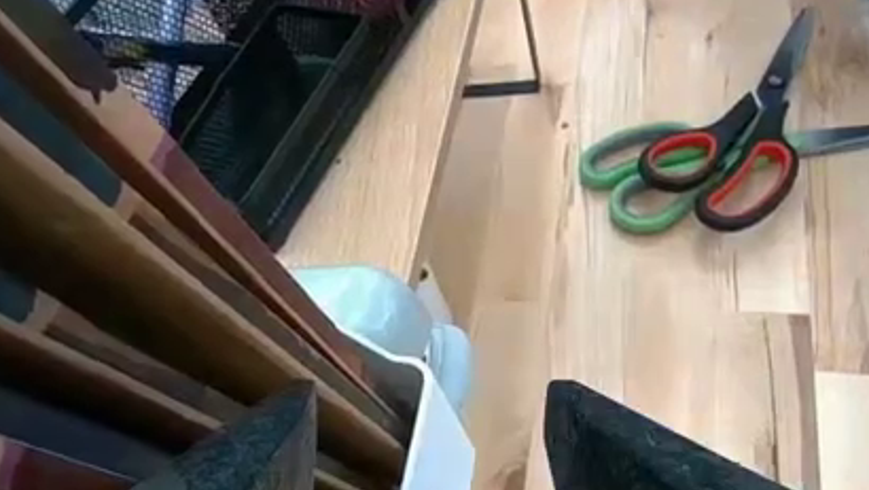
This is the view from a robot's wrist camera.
Operator: Report fingertip-to-black organizer tray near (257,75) range. Answer in inches.
Robot: The black organizer tray lies roughly 9.6 inches from the fingertips.
